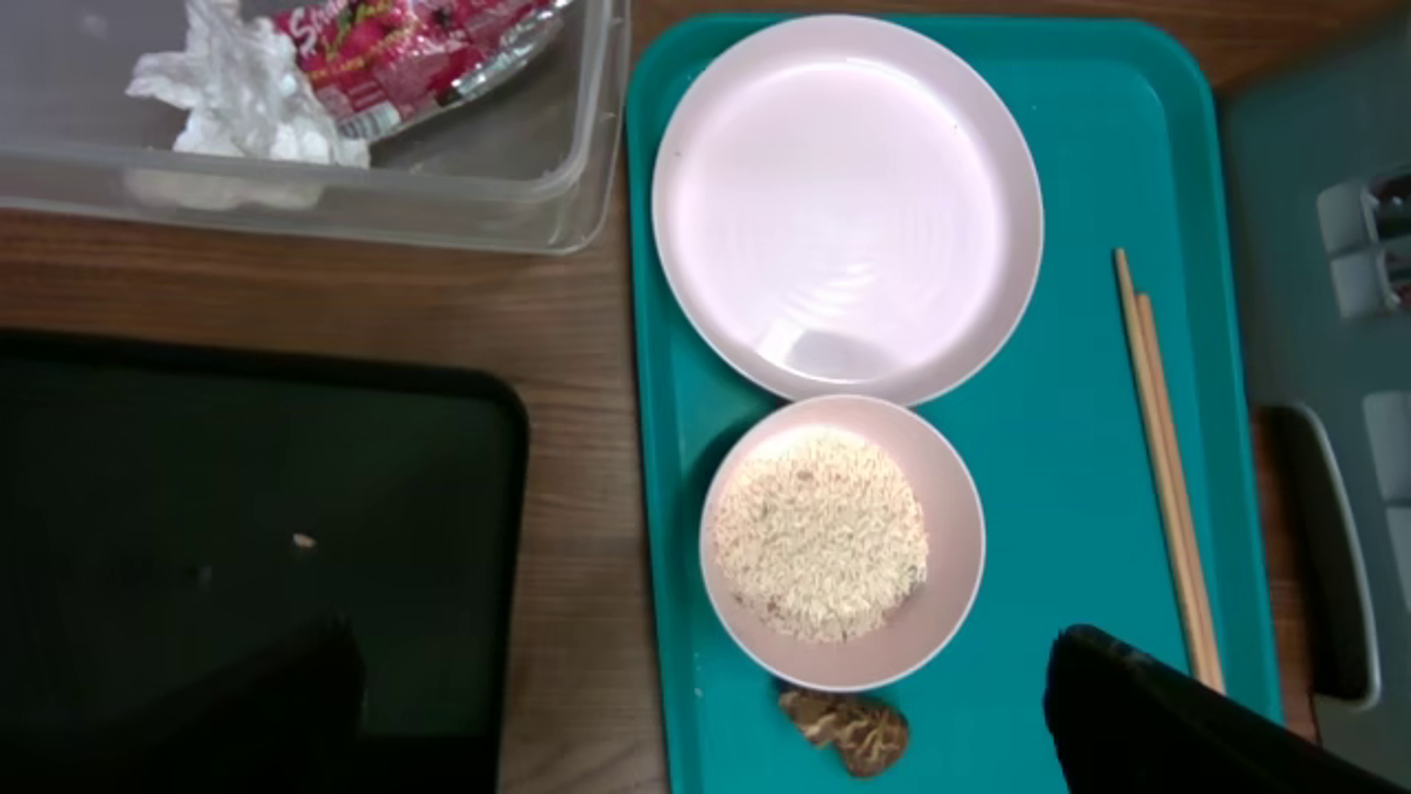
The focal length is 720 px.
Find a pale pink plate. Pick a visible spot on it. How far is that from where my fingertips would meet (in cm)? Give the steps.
Where the fingertips would meet: at (700, 652), depth ~ 9.5 cm
Pale pink plate: at (849, 199), depth ~ 34.9 cm
Ahead = object depth - fingertip depth = 34.9 - 9.5 = 25.4 cm
Right of the fingertips ~ 7.0 cm
Down from the fingertips ~ -13.1 cm
Distance = sqrt(ahead**2 + right**2 + down**2) = sqrt(25.4**2 + 7.0**2 + (-13.1)**2) = 29.4 cm
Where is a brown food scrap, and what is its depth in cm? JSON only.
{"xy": [849, 728], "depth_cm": 30.4}
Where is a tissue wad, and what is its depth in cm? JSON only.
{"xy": [232, 89], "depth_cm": 26.9}
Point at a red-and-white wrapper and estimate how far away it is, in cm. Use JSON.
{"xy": [419, 45], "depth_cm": 28.7}
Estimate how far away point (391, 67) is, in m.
0.289
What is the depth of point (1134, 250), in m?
0.375
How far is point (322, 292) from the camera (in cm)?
31.7
